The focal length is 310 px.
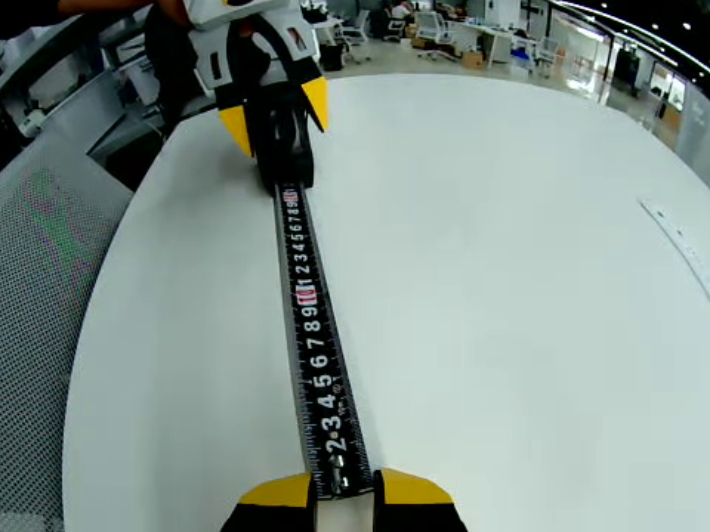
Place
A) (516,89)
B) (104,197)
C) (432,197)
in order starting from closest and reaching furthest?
(432,197) → (104,197) → (516,89)

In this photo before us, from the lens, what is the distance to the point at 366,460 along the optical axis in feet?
0.34

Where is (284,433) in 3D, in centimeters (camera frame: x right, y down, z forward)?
(-3.2, 7.6, 12.6)

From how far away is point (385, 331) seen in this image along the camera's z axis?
15.8 centimetres

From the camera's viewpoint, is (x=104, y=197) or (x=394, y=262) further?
(x=104, y=197)

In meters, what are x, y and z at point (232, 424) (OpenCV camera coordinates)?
(-0.060, 0.075, 0.129)

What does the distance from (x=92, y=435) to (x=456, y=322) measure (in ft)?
0.76

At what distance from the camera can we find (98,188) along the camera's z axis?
0.28 m

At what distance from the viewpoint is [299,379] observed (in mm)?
132

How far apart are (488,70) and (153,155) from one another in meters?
3.79

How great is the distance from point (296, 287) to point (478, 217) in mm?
135

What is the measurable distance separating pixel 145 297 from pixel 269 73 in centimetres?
20.0

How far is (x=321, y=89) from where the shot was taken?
0.23 m

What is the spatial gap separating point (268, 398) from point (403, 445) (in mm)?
68

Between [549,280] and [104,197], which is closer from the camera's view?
[549,280]

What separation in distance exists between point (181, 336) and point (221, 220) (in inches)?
4.03

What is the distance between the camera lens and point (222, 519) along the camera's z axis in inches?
3.83

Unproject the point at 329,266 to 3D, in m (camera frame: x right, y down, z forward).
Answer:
(-0.016, 0.000, 0.189)

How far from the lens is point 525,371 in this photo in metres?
0.14

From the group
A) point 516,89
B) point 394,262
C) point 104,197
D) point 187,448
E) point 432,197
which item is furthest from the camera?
point 516,89

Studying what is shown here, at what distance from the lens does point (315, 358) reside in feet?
0.46

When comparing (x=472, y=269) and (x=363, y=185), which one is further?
(x=363, y=185)

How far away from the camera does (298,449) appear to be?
120mm
